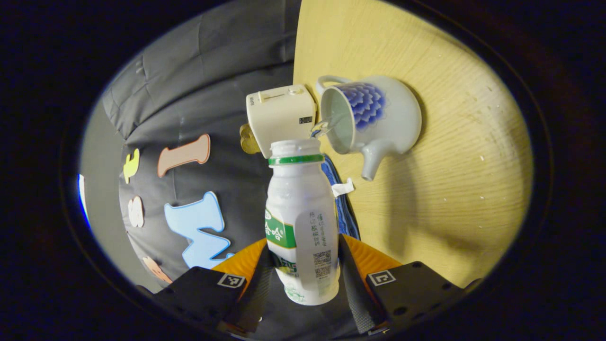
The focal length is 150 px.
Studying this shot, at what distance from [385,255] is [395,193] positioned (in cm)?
10.7

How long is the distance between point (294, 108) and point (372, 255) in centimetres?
30.4

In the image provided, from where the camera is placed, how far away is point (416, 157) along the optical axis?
12.2cm

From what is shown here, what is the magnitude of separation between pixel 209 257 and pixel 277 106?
1.838 feet

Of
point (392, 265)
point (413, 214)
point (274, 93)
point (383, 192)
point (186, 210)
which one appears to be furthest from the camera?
point (186, 210)

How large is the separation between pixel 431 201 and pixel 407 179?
1.66 inches

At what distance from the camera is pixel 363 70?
141 millimetres

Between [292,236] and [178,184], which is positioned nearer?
[292,236]

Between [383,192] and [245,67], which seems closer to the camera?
[383,192]

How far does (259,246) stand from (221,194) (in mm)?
397

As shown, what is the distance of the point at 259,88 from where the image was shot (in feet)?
1.730

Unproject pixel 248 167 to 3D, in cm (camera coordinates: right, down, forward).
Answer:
(-18.1, -1.7, 47.1)

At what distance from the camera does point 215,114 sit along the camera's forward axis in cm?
53.7

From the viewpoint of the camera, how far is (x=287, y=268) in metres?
0.091

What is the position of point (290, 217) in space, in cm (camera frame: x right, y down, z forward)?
(-0.7, 3.0, 8.5)

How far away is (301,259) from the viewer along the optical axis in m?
0.086

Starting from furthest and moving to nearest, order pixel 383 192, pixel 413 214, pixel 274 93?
pixel 274 93, pixel 383 192, pixel 413 214

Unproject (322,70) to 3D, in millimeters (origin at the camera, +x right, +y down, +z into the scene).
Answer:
(37, -231, 236)

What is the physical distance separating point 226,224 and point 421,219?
488mm

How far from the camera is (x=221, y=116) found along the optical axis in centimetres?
53.3

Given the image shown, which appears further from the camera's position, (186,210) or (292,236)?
(186,210)

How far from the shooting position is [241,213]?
42.5cm

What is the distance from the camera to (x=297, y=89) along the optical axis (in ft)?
0.955
